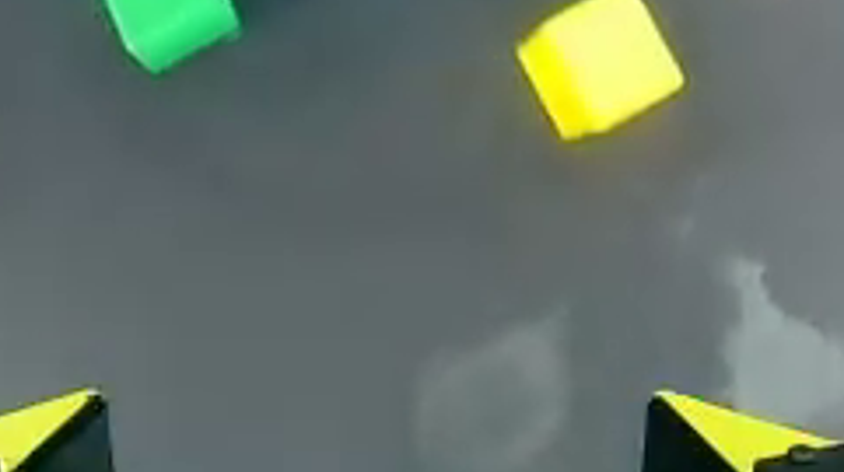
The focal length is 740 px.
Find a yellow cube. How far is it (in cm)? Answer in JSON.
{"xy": [597, 64], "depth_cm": 18.6}
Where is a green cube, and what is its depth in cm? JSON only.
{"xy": [166, 5], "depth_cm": 18.3}
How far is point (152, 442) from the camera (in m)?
0.19
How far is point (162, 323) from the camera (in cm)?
19.6
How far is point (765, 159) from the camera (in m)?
0.21
